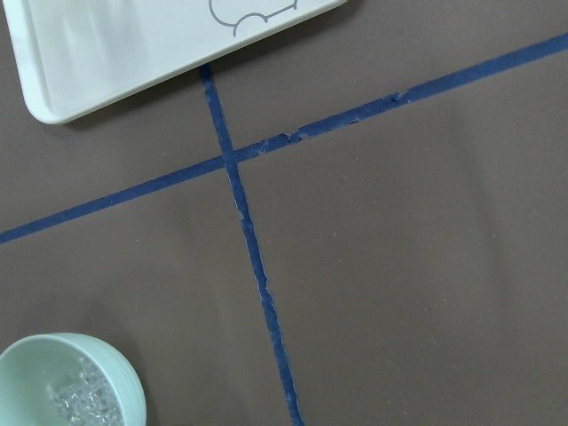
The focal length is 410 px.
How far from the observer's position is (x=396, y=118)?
0.28 meters

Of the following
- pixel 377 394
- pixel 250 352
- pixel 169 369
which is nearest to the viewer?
pixel 377 394

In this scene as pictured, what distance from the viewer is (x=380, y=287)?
0.29 meters

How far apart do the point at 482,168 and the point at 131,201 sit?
271 mm

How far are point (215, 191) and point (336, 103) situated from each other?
11.5cm

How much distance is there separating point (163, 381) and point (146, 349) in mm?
30

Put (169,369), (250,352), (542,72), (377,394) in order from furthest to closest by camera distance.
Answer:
1. (169,369)
2. (250,352)
3. (377,394)
4. (542,72)

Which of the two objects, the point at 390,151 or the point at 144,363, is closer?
the point at 390,151

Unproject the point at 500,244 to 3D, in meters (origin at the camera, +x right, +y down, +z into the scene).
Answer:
(0.141, 0.021, 0.268)

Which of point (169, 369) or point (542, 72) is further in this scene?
point (169, 369)

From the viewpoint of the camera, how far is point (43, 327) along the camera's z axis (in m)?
0.38

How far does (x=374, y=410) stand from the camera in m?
0.29

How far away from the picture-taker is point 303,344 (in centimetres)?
30.6

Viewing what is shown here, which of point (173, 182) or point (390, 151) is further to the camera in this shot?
point (173, 182)

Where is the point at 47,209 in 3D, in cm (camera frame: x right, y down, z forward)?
(-21.6, -0.2, 37.3)

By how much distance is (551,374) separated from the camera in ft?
0.85

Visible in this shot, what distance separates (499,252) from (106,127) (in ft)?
1.05

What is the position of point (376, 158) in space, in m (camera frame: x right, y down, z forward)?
(0.065, -0.038, 0.289)

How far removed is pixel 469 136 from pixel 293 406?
23.1cm

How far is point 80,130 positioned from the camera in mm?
361

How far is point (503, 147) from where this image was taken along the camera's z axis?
266 mm

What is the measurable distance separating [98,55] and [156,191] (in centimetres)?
13.0

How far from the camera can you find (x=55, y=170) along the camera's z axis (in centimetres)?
36.9
